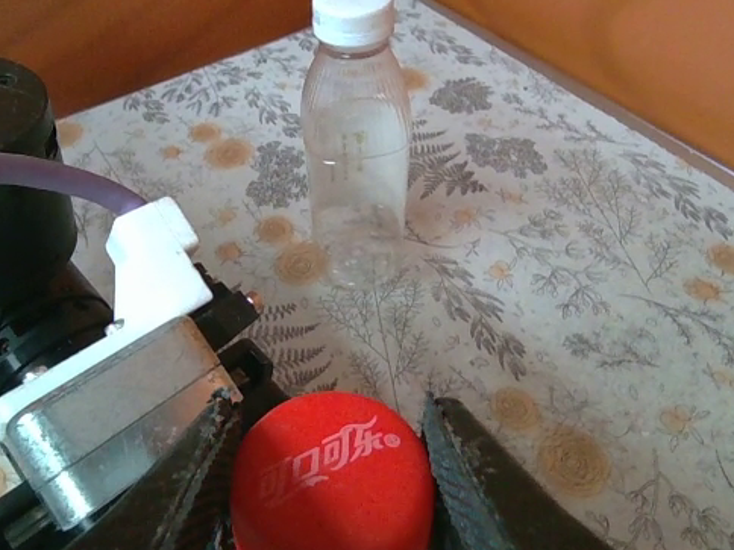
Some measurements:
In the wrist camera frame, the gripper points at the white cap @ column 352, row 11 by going up.
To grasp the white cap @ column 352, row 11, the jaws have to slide right.
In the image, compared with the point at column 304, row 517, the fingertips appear higher.
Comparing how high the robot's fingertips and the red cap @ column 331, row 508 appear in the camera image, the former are higher.
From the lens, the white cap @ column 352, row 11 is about 27.6 centimetres away.
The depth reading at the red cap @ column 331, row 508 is 7.8 centimetres.
